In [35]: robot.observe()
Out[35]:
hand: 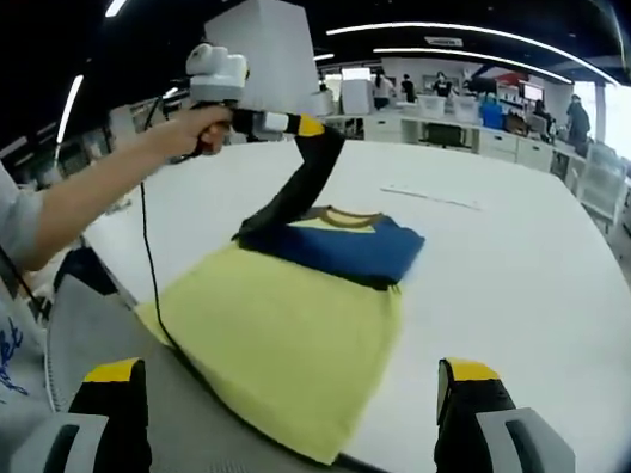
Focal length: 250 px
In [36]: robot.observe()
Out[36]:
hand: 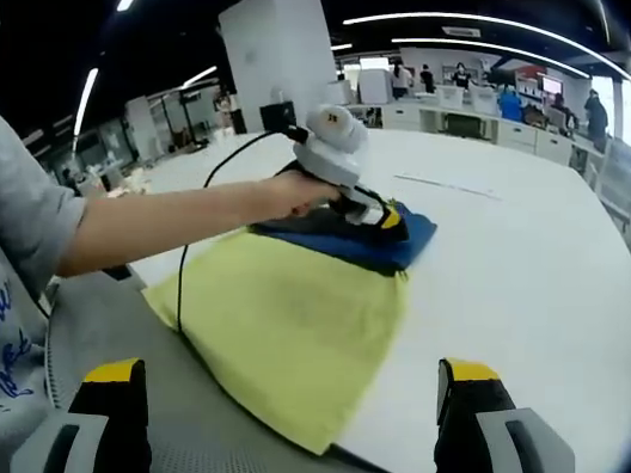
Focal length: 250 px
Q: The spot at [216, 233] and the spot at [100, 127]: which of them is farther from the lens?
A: the spot at [100, 127]
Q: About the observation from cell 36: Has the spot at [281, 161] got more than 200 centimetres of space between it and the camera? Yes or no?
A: no
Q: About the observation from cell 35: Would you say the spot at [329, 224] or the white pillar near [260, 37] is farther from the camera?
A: the white pillar near [260, 37]
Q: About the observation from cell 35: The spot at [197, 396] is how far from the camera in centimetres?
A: about 22.4 centimetres
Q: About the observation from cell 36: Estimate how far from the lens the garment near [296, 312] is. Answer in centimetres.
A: about 30.3 centimetres
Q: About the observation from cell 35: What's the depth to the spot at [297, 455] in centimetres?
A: about 16.7 centimetres
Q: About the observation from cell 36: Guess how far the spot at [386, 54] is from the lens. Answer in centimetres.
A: about 505.1 centimetres
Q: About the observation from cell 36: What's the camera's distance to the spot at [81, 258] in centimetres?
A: about 15.5 centimetres
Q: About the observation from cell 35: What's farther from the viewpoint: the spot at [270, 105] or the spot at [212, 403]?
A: the spot at [270, 105]
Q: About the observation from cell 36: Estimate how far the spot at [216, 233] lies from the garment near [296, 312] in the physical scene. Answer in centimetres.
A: about 14.1 centimetres
